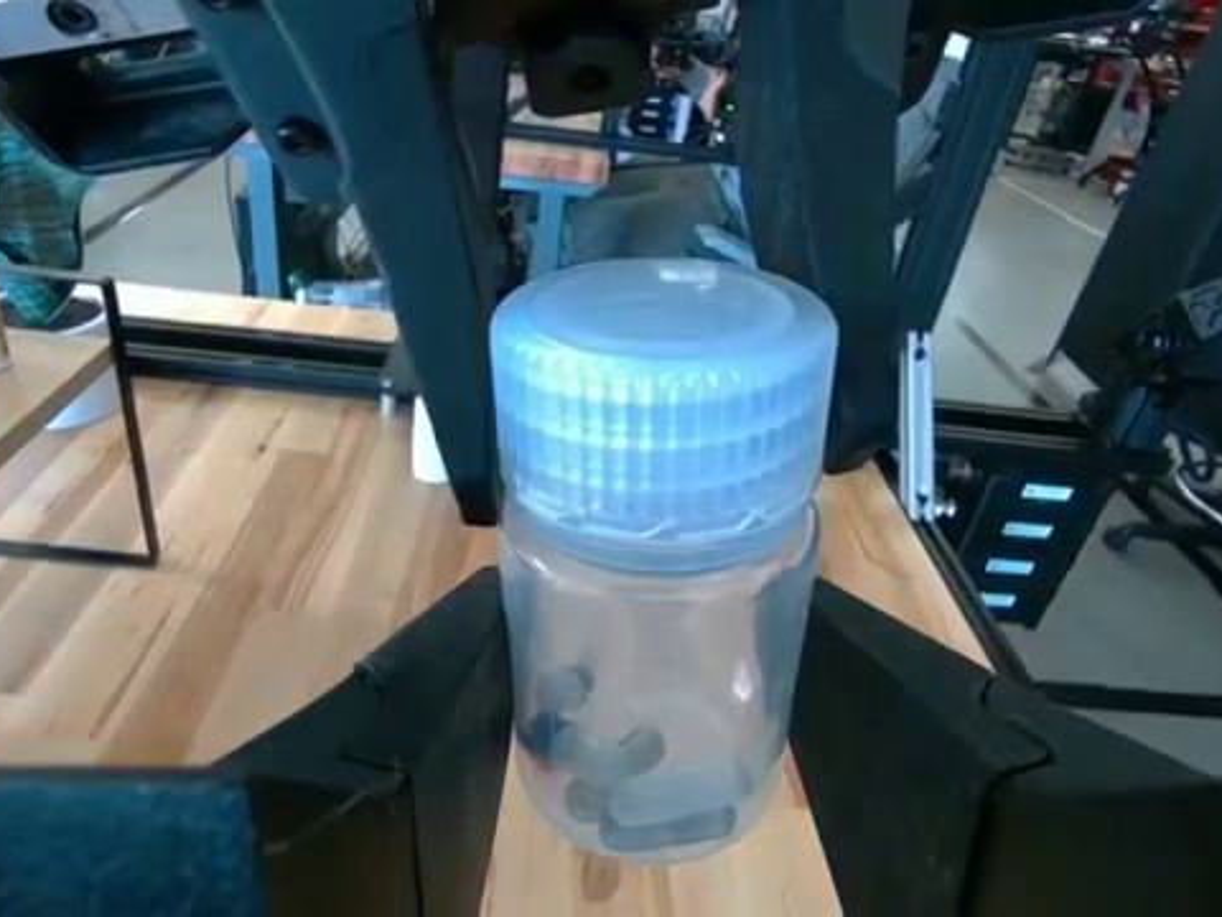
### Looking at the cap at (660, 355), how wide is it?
~3.2 centimeters

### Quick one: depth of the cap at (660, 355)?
~7.5 centimeters

